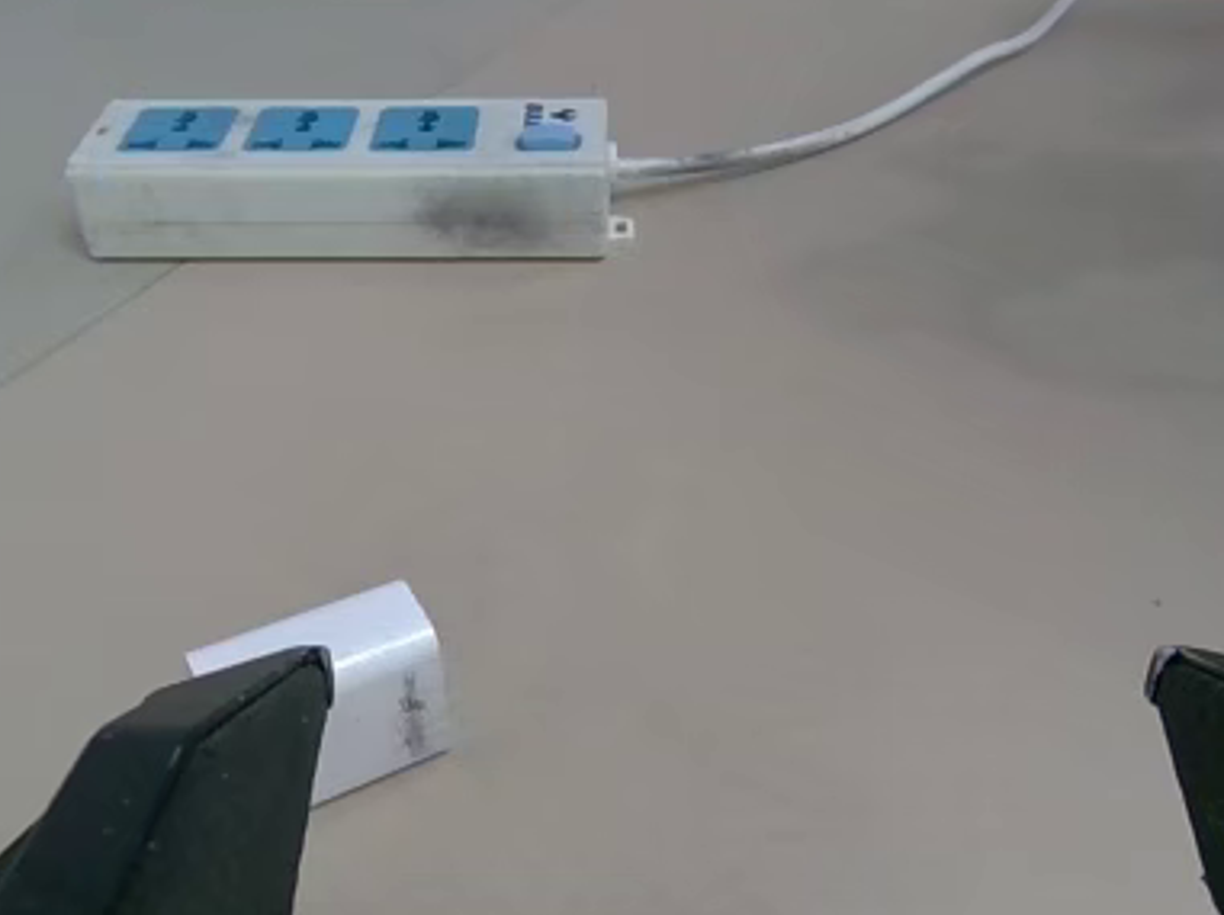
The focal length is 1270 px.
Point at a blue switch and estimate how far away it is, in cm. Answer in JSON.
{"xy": [541, 136], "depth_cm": 37.8}
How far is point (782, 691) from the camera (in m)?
0.265
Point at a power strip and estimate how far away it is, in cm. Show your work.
Location: (178, 178)
Edge pixels: (69, 179), (612, 179)
Apparent size = 612 − 69 = 543 px
True size ≈ 15.9 cm
Distance from the camera = focal length × true size ÷ apparent size = 1270 × 15.9 ÷ 543 = 37.2 cm
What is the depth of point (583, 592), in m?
0.284
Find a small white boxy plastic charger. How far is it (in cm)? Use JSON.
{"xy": [393, 720], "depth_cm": 23.7}
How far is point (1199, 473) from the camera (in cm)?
31.7
